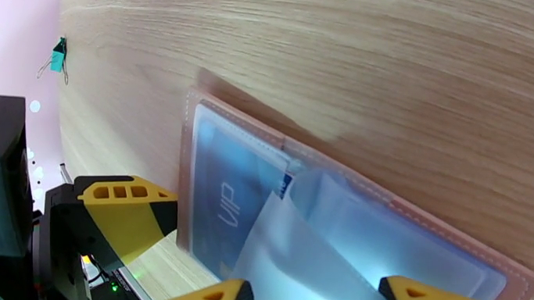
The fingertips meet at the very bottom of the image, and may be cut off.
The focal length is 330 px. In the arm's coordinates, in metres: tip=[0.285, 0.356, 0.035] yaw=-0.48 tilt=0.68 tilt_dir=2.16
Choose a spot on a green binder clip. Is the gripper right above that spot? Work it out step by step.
Green binder clip: pixel (58, 56)
Spot straight below the gripper: (329, 283)
Gap right in the image ~ -0.417 m
Gap up in the image ~ 0.109 m
Image right, in the arm's axes = (cos(yaw), sin(yaw)) = (cos(-0.48), sin(-0.48)) = (0.887, -0.462)
Image up, in the arm's axes = (-sin(yaw), cos(yaw)) = (0.462, 0.887)
Move = gap right * image right + gap up * image up = -0.417 * (0.887, -0.462) + 0.109 * (0.462, 0.887) = (-0.320, 0.289) m
Goal = tip + move = (0.285, 0.356) + (-0.320, 0.289) = (-0.035, 0.645) m
Length of the move = sqrt((-0.320)**2 + 0.289**2) = 0.431 m
Lined up (within 0.02 m)? 0.431 >= 0.02, so no
